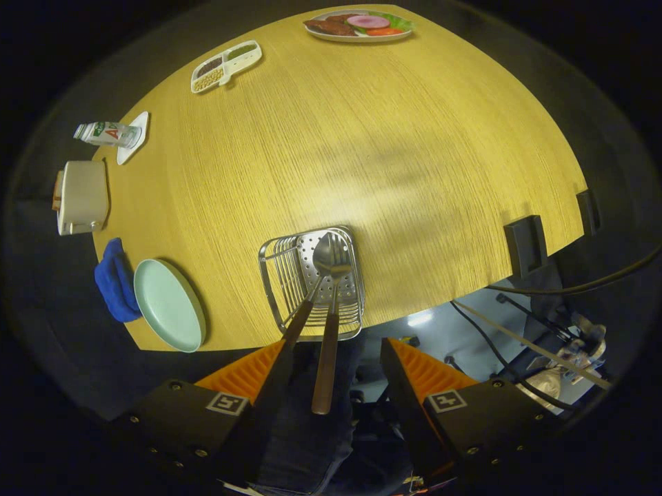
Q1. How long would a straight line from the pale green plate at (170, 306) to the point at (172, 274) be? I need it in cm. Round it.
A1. ~10 cm

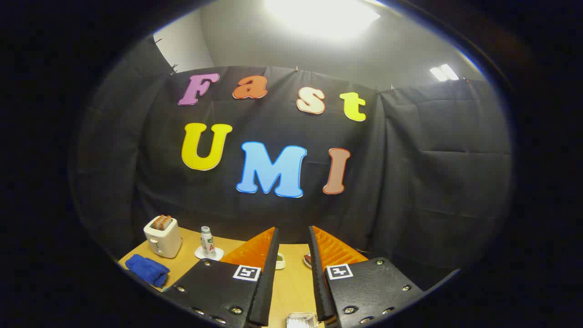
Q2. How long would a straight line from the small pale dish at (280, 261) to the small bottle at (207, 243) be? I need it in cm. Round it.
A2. ~34 cm

